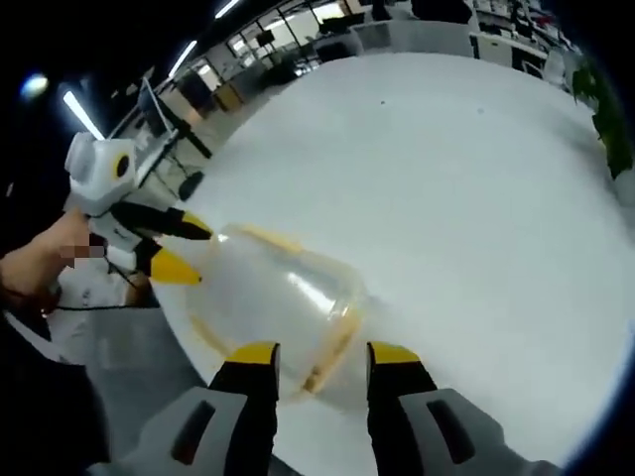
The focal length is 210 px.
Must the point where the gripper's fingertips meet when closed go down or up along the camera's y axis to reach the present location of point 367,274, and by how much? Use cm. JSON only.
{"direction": "up", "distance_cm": 2.5}

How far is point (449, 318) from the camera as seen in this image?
15.7 centimetres

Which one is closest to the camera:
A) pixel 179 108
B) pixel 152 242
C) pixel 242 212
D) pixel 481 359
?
pixel 481 359

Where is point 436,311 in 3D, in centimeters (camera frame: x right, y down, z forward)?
(10.6, 6.2, 16.6)

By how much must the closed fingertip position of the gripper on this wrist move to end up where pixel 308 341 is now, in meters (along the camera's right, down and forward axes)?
(-0.024, 0.042, 0.068)

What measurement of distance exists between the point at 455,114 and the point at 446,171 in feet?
0.57

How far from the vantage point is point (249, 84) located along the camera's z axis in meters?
3.52

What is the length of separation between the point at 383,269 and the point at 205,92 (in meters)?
5.78

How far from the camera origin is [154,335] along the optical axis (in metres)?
0.27

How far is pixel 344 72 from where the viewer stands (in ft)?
1.86

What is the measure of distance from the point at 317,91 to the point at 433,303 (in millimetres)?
650

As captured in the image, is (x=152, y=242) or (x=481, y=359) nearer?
(x=481, y=359)

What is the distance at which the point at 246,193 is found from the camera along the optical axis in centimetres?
36.6

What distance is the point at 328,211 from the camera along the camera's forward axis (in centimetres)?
26.8

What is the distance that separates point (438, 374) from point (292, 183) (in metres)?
0.32

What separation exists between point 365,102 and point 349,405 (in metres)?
0.53

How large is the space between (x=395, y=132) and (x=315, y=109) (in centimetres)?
25.7

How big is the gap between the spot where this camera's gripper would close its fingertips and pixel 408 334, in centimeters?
8.3

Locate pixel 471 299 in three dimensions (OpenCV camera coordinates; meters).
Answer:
(0.141, 0.052, 0.155)

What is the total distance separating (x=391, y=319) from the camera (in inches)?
7.06

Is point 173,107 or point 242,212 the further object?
point 173,107

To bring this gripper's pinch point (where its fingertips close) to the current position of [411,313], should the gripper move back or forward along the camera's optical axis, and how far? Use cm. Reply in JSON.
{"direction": "forward", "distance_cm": 4.7}

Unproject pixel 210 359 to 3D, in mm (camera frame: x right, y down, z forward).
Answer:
(-150, 157, 228)

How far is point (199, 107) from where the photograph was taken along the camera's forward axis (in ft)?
12.39

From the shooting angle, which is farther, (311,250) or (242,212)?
(242,212)

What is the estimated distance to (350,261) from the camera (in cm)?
22.4

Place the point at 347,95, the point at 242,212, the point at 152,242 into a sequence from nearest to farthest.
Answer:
the point at 152,242, the point at 242,212, the point at 347,95
